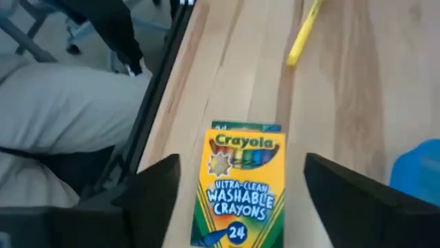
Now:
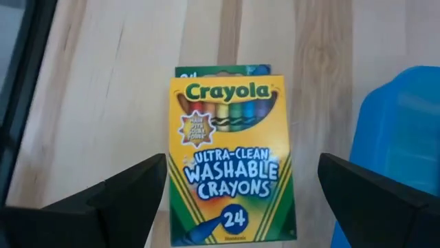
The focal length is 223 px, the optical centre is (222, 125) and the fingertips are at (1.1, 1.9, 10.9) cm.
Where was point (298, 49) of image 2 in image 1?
[338, 118]
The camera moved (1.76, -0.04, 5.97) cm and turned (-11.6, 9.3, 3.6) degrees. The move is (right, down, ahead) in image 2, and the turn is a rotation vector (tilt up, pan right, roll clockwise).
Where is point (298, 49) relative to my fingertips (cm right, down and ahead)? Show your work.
Match in image 1: (338, 118)
Lens distortion: small
Corrected for the turn = (338, 118) rotated by (11.6, -9.3, -3.6) degrees = (296, 68)
Shift in y = 68 - 49 = 19 px
Pixels from centre = 68 - 125 = -57 px
Depth = (focal length * move down - pixels from centre * move ahead) / shift = (223 * (-0.04) - (-57) * 5.97) / 19 = (-8.92 - (-340.29)) / 19 = 331.37 / 19 = 17.4 cm
Right of the camera = (x - centre x) * depth / focal length = (298 - 222) * 17.4 / 223 = 5.9 cm
Down from the camera = (y - centre y) * depth / focal length = (49 - 125) * 17.4 / 223 = -5.9 cm
Offset = (right, down, depth) - fingertips = (5.9, -5.9, 17.4) - (1.1, 1.9, 10.9) = (4.8, -7.8, 6.5) cm
Is that point where the fingertips would close? no
